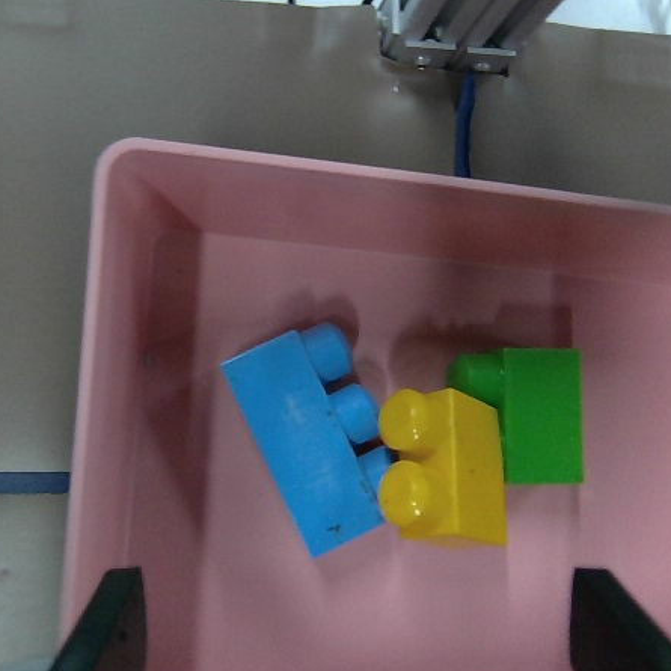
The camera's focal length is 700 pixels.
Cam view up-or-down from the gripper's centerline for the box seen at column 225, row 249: Up
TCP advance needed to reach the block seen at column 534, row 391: 7 in
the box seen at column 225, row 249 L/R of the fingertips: Left
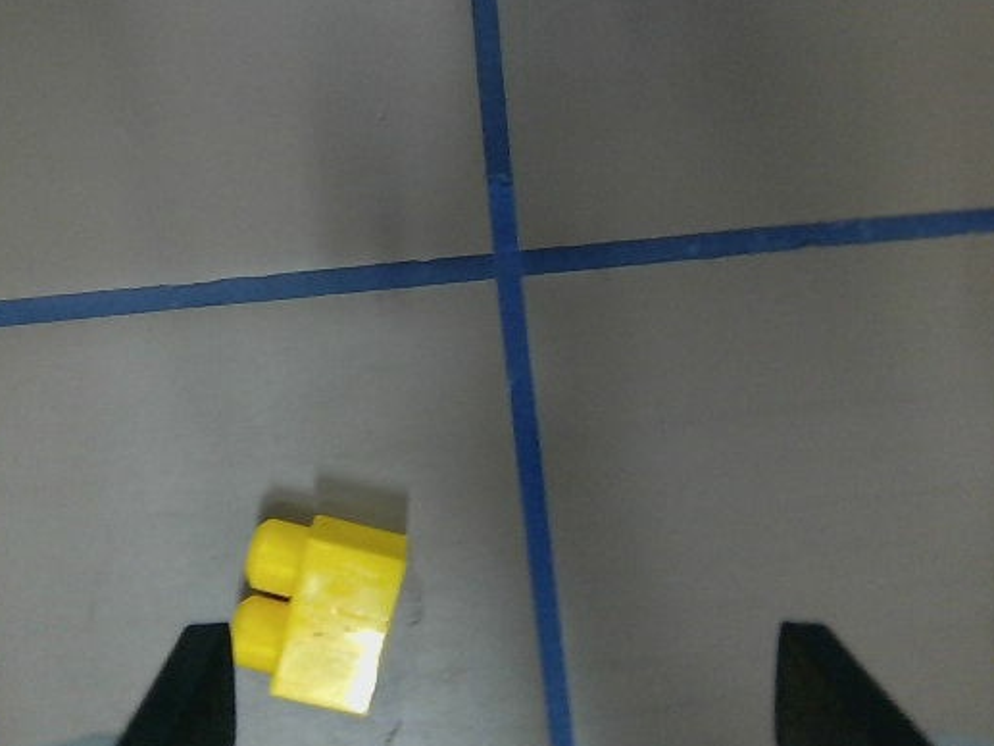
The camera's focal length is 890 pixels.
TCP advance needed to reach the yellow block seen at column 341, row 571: 6 in
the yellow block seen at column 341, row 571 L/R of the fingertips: Left
